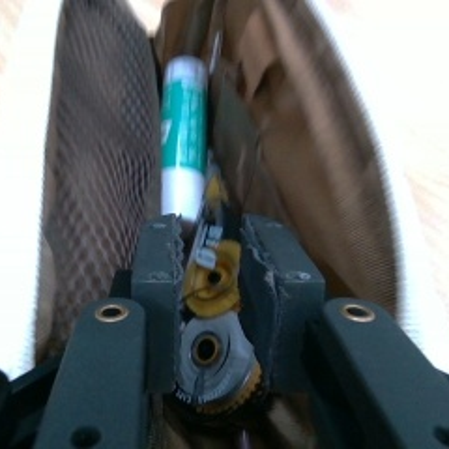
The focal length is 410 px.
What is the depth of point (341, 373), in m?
0.060
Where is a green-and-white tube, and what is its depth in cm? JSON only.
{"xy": [184, 131], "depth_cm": 18.3}
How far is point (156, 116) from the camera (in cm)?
19.0
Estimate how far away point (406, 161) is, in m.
0.219
